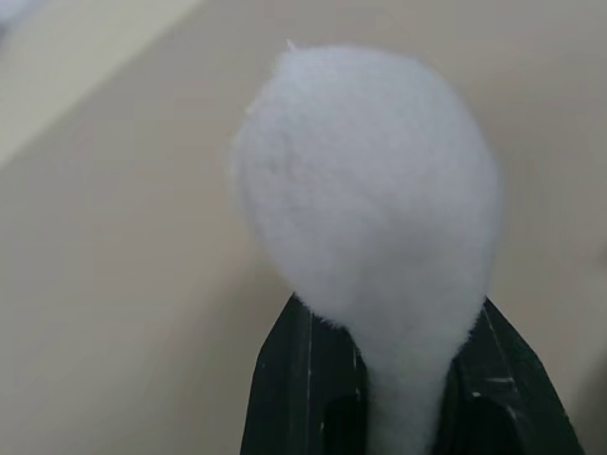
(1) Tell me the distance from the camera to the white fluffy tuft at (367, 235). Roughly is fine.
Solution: 0.06 m
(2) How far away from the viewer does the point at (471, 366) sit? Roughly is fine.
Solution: 0.06 m
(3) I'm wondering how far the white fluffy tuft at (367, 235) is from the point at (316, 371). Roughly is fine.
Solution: 0.02 m
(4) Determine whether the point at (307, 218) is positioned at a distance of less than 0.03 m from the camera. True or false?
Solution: false
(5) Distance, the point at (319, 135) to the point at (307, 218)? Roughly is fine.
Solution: 0.01 m
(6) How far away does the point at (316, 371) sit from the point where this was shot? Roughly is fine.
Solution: 0.06 m
